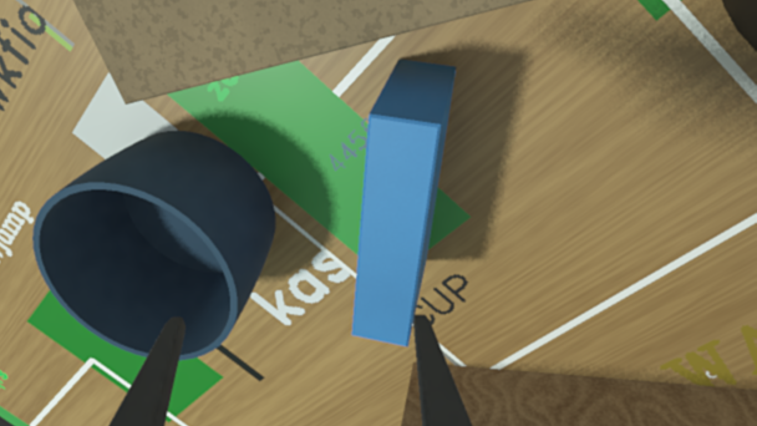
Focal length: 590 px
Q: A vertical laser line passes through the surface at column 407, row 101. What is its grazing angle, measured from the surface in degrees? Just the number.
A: 0
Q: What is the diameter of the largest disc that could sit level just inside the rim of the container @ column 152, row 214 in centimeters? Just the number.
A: 8.0
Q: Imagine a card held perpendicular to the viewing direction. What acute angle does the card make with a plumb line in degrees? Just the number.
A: 56
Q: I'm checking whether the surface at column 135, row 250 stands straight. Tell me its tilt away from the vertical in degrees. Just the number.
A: 7
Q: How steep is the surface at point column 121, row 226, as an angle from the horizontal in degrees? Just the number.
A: 82
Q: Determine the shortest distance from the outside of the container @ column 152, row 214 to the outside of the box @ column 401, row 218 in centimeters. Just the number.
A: 4.4
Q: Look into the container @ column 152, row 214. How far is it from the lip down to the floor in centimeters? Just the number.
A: 5.3
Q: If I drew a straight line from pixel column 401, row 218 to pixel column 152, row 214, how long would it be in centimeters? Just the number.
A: 14.5
